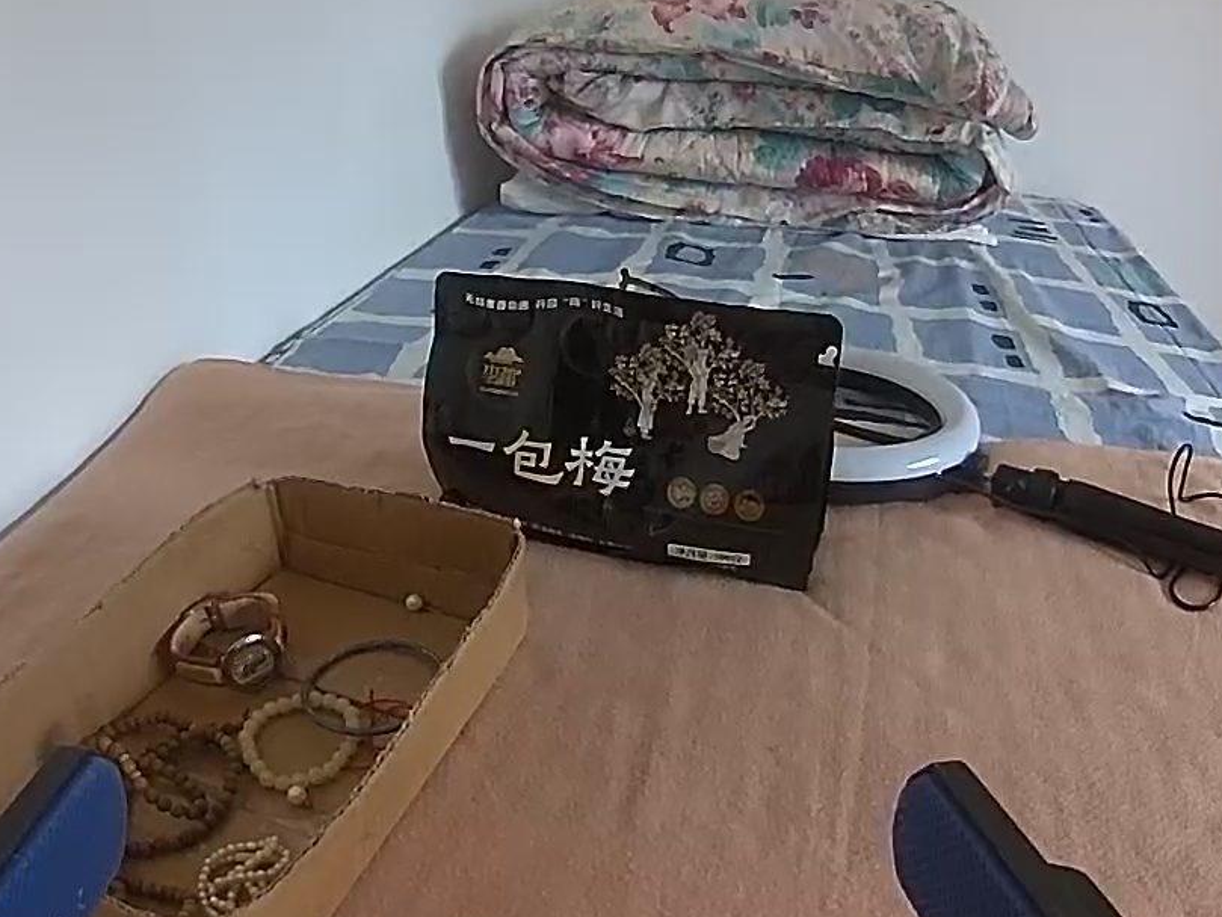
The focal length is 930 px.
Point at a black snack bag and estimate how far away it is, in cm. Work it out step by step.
Position in the image: (641, 425)
Edges: (424, 401), (832, 454)
Apparent size = sqrt((832 - 424)^2 + (454 - 401)^2) = 411 px
Actual size: about 23.6 cm
Depth = focal length * actual size / apparent size = 930 * 23.6 / 411 = 53.4 cm
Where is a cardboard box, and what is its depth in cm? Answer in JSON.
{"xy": [339, 555], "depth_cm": 51.3}
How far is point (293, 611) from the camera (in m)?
0.499
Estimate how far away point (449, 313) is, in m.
0.541
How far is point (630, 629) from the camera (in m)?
0.479
